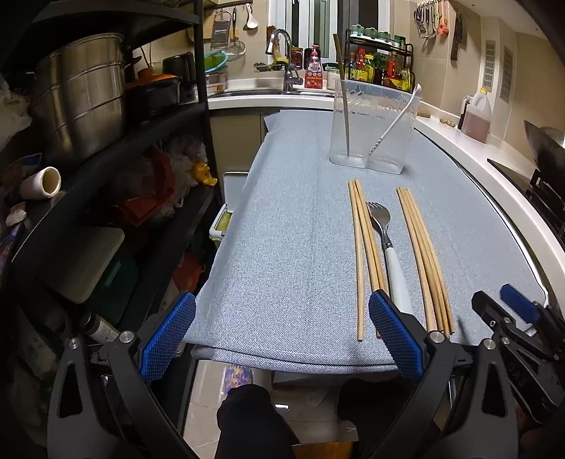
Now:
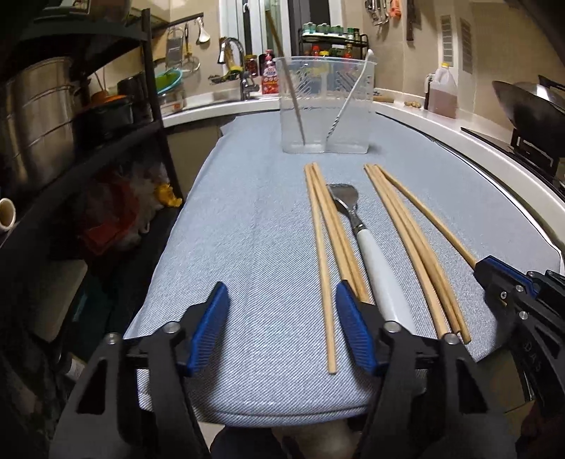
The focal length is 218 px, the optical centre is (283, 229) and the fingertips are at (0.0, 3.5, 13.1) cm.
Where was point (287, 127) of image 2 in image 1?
[335, 139]
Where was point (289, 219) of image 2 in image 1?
[336, 229]
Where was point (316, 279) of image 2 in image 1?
[354, 277]
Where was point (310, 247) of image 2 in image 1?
[351, 254]
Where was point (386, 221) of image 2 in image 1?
[407, 241]
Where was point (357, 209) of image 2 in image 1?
[388, 229]
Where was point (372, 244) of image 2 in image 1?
[395, 259]
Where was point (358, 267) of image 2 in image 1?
[383, 274]
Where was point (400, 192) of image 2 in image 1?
[422, 218]
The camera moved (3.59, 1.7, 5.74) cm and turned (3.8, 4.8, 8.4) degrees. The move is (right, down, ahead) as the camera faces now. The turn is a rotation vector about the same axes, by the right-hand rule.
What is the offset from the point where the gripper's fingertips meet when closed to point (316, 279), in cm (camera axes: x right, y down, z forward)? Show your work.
Match in image 1: (354, 277)
Lens distortion: too large to triangulate
Depth ≈ 13.4 cm
Right of the camera = (x − centre x) × depth / focal length = (316 − 283) × 13.4 / 218 = 2.0 cm
Down from the camera = (y − centre y) × depth / focal length = (279 − 229) × 13.4 / 218 = 3.1 cm
From the fingertips = (right, down, depth) − fingertips = (2.0, 3.1, 13.4) − (0.0, 3.5, 13.1) = (2.0, -0.4, 0.3) cm
Is that point where the fingertips would close? maybe
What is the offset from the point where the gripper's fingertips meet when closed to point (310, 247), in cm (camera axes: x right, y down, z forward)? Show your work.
Match in image 1: (351, 254)
Lens distortion: too large to triangulate
Depth ≈ 15.8 cm
Right of the camera = (x − centre x) × depth / focal length = (310 − 283) × 15.8 / 218 = 2.0 cm
Down from the camera = (y − centre y) × depth / focal length = (247 − 229) × 15.8 / 218 = 1.3 cm
From the fingertips = (right, down, depth) − fingertips = (2.0, 1.3, 15.8) − (0.0, 3.5, 13.1) = (2.0, -2.2, 2.7) cm
Is that point where the fingertips would close? no
